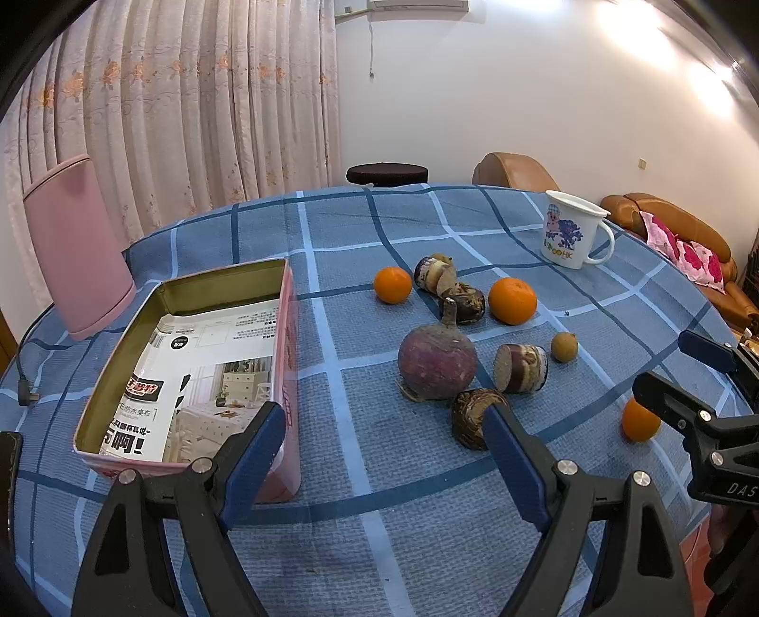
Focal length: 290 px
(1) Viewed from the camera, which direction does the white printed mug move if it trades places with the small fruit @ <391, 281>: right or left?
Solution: left
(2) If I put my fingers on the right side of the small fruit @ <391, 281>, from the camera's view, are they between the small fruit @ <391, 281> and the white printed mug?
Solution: yes
